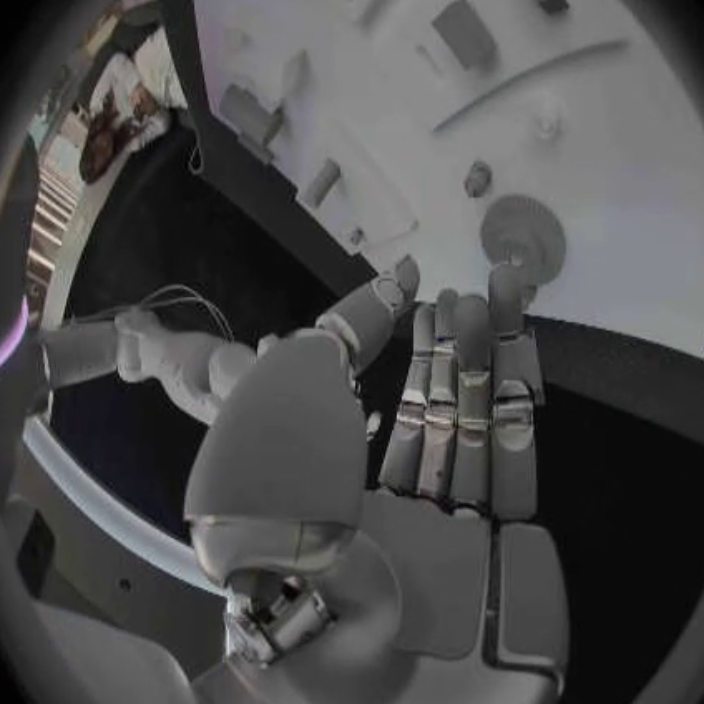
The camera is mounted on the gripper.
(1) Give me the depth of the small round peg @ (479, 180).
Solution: 11.0 cm
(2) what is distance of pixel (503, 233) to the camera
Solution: 12.1 cm
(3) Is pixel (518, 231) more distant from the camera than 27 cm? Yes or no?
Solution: No
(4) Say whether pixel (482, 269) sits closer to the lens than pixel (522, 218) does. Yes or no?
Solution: No
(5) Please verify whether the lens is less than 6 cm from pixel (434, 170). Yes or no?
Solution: No
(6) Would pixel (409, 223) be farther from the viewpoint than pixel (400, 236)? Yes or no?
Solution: No
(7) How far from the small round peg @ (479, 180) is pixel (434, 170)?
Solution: 3.8 cm
